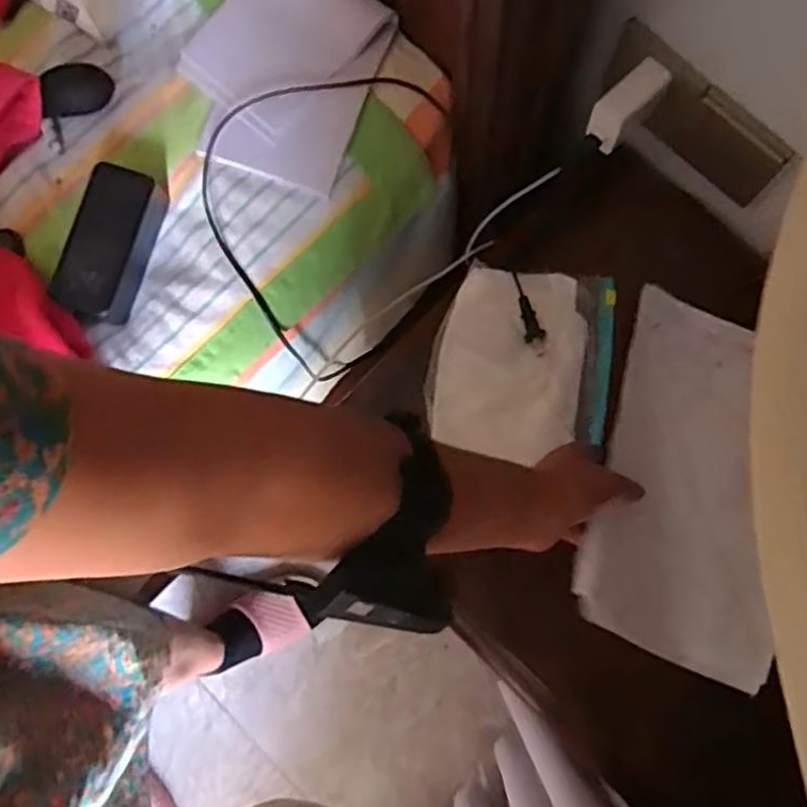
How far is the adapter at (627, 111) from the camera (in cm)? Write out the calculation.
Opposite edges: (660, 62), (593, 139)
Real span ≈ 8.3 cm
Span in the image = √((660 − 593)² + (139 − 62)²) = 102 px
Focal length ≈ 700 px
Distance from the camera = focal length × real span / span in the image = 700 × 8.3 / 102 = 57.0 cm
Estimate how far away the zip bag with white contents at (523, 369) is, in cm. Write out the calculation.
Opposite edges: (527, 274), (527, 466)
Real span ≈ 17.5 cm
Span in the image = 466 − 274 = 192 px
Distance from the camera = focal length × real span / span in the image = 700 × 17.5 / 192 = 63.8 cm
